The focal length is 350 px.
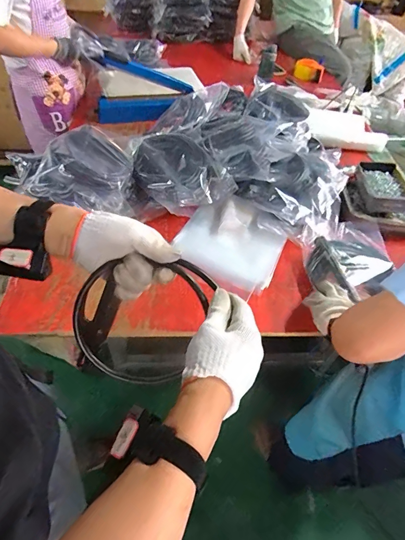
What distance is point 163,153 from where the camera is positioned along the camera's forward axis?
104.1 cm

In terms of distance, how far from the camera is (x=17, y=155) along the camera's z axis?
0.96 metres

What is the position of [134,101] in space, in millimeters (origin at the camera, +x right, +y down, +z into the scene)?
(-263, -654, 1362)

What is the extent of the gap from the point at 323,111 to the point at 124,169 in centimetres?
91.7

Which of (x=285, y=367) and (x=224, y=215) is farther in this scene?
(x=285, y=367)

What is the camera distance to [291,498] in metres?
1.37

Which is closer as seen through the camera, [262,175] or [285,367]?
[262,175]

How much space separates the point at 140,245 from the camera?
0.43 metres

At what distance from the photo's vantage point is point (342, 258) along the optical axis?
35.79 inches

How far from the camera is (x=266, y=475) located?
4.724ft

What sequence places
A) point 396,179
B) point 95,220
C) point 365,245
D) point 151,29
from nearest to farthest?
point 95,220 → point 365,245 → point 396,179 → point 151,29

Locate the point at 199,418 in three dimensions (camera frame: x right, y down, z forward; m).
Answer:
(-0.003, 0.143, 0.338)

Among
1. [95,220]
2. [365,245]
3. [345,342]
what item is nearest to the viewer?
[95,220]

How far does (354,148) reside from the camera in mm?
1382

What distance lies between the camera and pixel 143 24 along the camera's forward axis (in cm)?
198.4

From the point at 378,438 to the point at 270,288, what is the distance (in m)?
0.41

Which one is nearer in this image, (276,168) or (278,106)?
(276,168)

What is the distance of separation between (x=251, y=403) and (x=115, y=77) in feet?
4.83

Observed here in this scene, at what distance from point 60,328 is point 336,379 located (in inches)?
26.29

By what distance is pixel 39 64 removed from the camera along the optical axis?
1189 millimetres

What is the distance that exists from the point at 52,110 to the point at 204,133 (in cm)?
59.9

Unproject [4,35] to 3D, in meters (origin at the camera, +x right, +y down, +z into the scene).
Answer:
(-0.618, -0.732, 1.098)

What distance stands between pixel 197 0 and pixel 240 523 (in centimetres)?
244.0
